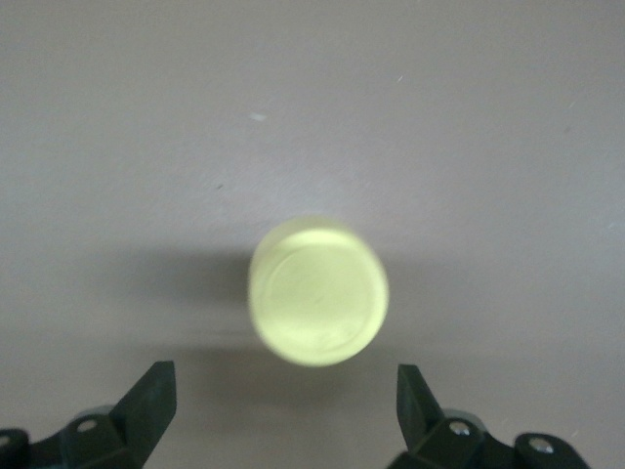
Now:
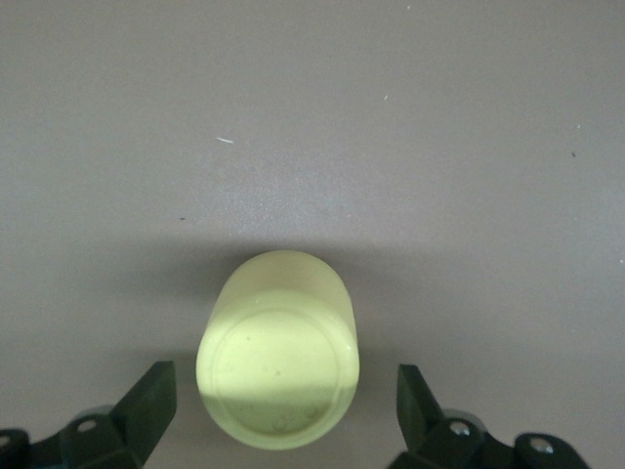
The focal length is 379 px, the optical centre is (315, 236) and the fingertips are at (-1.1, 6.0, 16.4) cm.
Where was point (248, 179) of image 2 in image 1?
[278, 151]
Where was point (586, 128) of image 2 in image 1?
[579, 107]
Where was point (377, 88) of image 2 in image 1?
[392, 69]
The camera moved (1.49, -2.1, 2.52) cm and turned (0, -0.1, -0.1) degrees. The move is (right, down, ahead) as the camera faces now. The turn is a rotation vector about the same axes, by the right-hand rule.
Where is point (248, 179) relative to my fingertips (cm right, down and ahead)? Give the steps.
In image 1: (278, 151)
Lens distortion: small
Without the rotation = (278, 151) rotated by (0, 0.1, 0.1) degrees = (279, 151)
Shift in x = 279 − 248 = 31 px
Pixels from centre = 279 − 315 = -36 px
Depth = (focal length × move right − pixels from centre × move ahead) ÷ shift = (379 × 1.49 − (-36) × 2.52) ÷ 31 = (564.71 − (-90.72)) ÷ 31 = 655.43 ÷ 31 = 21.1 cm
Right of the camera = (x − centre x) × depth ÷ focal length = (248 − 315) × 21.1 ÷ 379 = -3.7 cm
Down from the camera = (y − centre y) × depth ÷ focal length = (179 − 236) × 21.1 ÷ 379 = -3.2 cm
Offset = (right, down, depth) − fingertips = (-3.7, -3.2, 21.1) − (-1.1, 6.0, 16.4) = (-2.6, -9.2, 4.7) cm
Would closing now pinch that exact spot? no
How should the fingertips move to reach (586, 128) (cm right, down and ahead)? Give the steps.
In image 1: (579, 107)
Lens distortion: small
Without the rotation = (579, 107) rotated by (0, 0.1, 0.1) degrees = (580, 107)
Shift in y = 107 − 128 = -21 px
Pixels from centre = 107 − 236 = -129 px
Depth = (focal length × move down − pixels from centre × move ahead) ÷ shift = (379 × (-2.1) − (-129) × 2.52) ÷ (-21) = (-795.9 − (-325.08)) ÷ (-21) = -470.82 ÷ (-21) = 22.4 cm
Right of the camera ≈ 16.2 cm
Down from the camera ≈ -6.4 cm
Offset = (right, down, depth) − fingertips = (16.2, -6.4, 22.4) − (-1.1, 6.0, 16.4) = (17.3, -12.4, 6.0) cm
Would closing now pinch that exact spot? no
